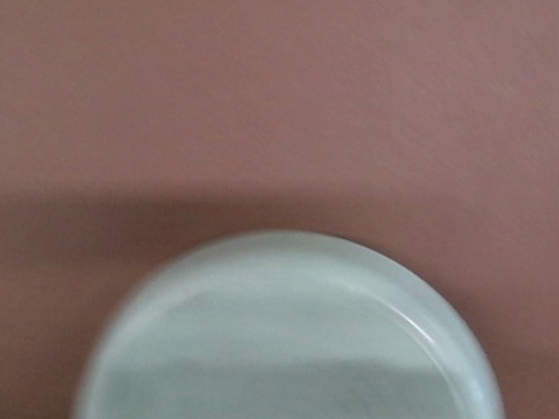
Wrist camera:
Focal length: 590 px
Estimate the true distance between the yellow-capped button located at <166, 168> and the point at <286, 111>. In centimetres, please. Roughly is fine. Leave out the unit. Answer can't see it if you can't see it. can't see it
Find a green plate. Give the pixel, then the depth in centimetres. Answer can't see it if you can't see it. <283, 360>, 24 cm
